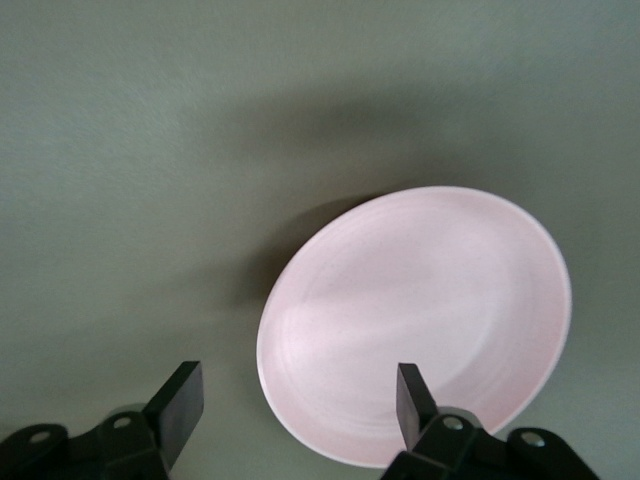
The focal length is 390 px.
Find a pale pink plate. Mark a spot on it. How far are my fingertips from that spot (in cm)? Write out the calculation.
Where the fingertips would meet: pixel (298, 390), depth ≈ 16.4 cm
Pale pink plate: pixel (443, 279), depth ≈ 25.0 cm
Ahead = object depth − fingertip depth = 25.0 − 16.4 = 8.6 cm
Right of the fingertips ≈ 8.8 cm
Down from the fingertips ≈ -4.0 cm
Total distance = √(ahead² + right² + down²) = √(8.6² + 8.8² + (-4.0)²) = 12.9 cm
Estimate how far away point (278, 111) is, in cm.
21.1
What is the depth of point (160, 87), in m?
0.200
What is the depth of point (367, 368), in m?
0.260
